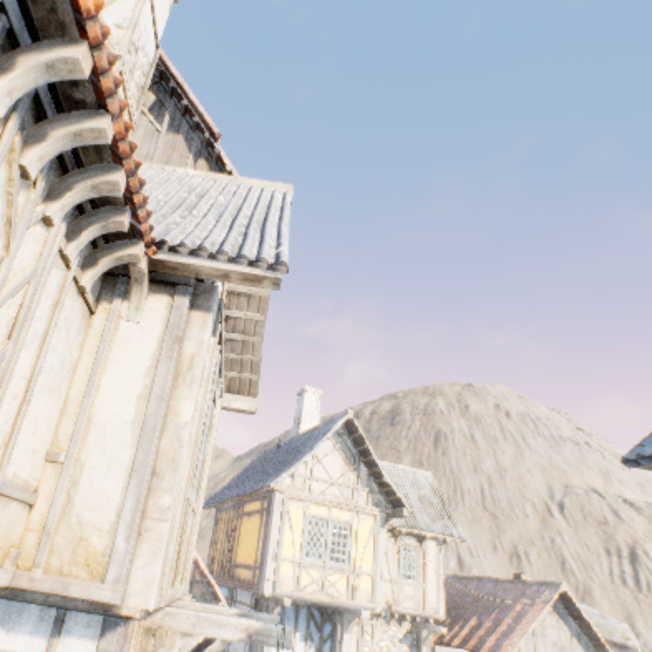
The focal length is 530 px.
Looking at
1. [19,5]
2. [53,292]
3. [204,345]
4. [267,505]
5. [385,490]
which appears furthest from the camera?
[385,490]

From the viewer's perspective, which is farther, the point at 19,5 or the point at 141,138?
the point at 141,138

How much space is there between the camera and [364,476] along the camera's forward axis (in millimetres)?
19170

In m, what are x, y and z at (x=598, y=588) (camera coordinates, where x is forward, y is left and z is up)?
(63.89, -29.36, -28.95)

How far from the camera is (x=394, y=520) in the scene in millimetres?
19324

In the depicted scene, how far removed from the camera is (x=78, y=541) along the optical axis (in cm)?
413

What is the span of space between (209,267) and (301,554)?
47.6 ft

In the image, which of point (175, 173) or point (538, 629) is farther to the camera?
point (538, 629)

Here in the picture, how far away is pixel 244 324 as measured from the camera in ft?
29.5

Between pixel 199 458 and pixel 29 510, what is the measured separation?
7.33 feet

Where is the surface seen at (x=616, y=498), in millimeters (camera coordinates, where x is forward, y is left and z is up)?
(82398, -40394, -24505)

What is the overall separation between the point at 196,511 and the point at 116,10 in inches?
291

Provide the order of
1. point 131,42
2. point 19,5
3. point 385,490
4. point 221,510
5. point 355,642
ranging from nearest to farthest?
point 19,5 → point 131,42 → point 385,490 → point 355,642 → point 221,510

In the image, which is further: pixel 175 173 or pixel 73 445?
pixel 175 173

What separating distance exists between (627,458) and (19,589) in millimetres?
5595

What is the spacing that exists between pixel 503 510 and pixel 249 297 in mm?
78705

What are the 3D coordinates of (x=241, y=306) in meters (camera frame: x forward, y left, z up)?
(8.89, 1.49, 0.34)

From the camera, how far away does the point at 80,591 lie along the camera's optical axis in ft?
13.0

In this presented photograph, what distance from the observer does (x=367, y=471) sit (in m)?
19.3

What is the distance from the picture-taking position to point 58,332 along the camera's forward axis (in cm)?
419

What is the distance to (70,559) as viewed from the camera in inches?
160

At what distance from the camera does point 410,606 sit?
2149 cm

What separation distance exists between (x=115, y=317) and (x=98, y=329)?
194mm
